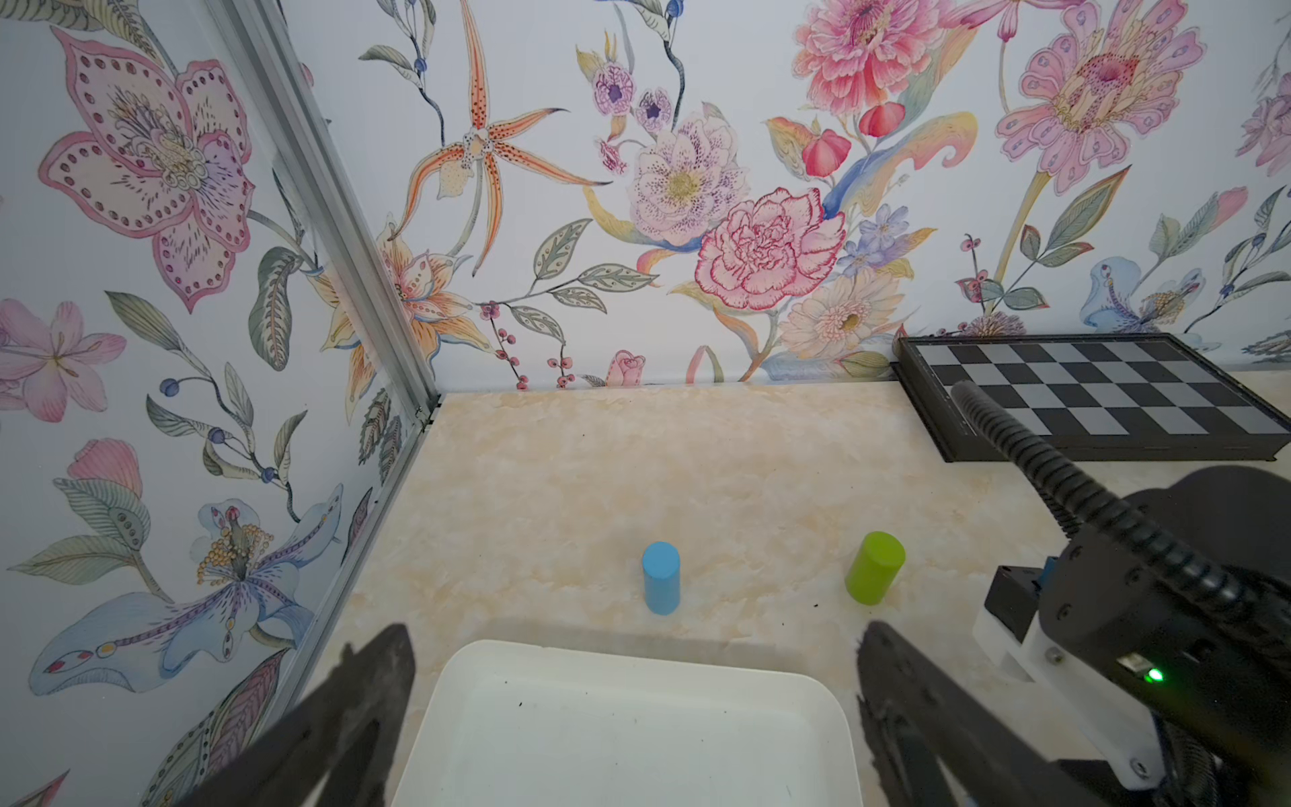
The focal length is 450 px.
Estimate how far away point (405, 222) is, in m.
0.487
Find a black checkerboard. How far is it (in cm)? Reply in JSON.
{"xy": [1113, 396], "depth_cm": 47.1}
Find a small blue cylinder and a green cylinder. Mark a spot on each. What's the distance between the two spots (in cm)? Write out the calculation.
Small blue cylinder: pixel (661, 561), depth ≈ 34.8 cm
Green cylinder: pixel (881, 556), depth ≈ 34.0 cm
Difference across the image ≈ 16.5 cm
Depth difference = 34.8 - 34.0 = 0.8 cm
Total distance = sqrt(difference across the image^2 + depth difference^2) = sqrt(16.5^2 + 0.8^2) = 16.5 cm
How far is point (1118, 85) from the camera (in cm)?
39.5
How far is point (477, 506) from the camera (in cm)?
46.6
